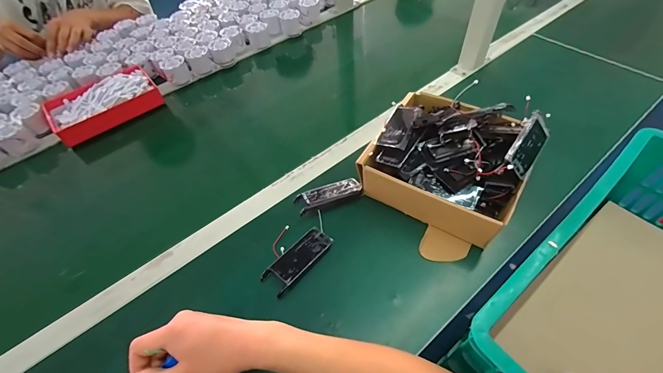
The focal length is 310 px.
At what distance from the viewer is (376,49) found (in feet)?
6.800

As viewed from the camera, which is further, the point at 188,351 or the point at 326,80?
the point at 326,80

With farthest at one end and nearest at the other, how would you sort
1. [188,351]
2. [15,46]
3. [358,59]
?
[358,59]
[15,46]
[188,351]

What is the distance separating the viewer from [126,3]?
1.045 meters

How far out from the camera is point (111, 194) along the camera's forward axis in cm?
83.1

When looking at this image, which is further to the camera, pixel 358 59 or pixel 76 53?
pixel 358 59

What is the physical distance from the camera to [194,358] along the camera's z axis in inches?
11.58

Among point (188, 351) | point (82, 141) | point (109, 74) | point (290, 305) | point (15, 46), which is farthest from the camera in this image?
point (15, 46)

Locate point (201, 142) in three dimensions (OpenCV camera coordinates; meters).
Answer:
(-0.374, -0.127, 0.902)

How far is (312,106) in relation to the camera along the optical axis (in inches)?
43.92

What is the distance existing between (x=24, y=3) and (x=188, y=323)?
127.6 cm

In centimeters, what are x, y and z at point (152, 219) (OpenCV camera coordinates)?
(-56.1, 10.4, 98.2)

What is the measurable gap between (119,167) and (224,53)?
380 mm

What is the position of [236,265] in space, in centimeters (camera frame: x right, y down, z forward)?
(-13.9, 11.6, 45.8)

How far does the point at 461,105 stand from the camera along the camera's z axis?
52.2 cm

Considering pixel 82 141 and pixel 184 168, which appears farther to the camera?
pixel 184 168

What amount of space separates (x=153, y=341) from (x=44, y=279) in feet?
2.895

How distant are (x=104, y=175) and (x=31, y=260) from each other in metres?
0.360

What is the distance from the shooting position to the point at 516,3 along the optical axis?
0.989 meters

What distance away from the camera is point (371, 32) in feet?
6.521

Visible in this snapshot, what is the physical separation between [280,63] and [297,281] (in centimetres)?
68.7

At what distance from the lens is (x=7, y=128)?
0.650 m

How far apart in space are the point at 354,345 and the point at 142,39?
898mm
